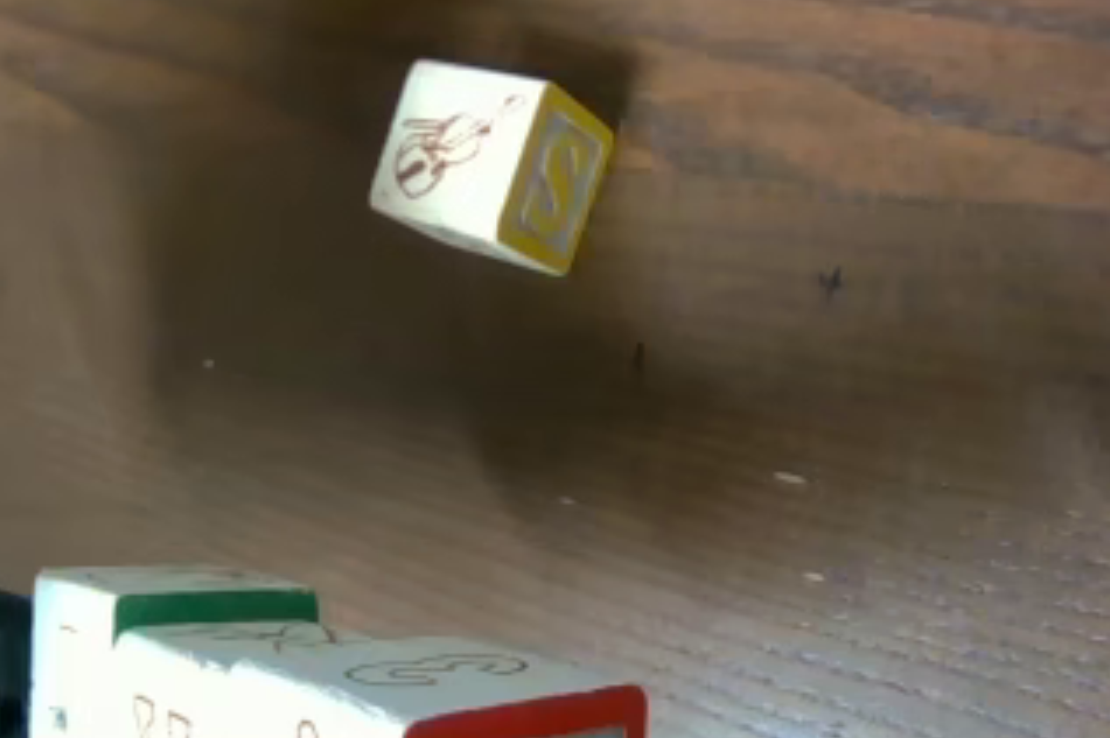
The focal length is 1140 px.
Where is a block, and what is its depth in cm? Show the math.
Pixel: (495, 159)
Opposite edges: (394, 130), (598, 194)
Span in the image = sqrt((598 - 394)^2 + (194 - 130)^2) = 214 px
True span ≈ 4.1 cm
Depth = focal length * true span / span in the image = 1140 * 4.1 / 214 = 21.8 cm
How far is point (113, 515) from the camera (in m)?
0.29
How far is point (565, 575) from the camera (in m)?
0.22
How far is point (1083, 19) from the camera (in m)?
0.18
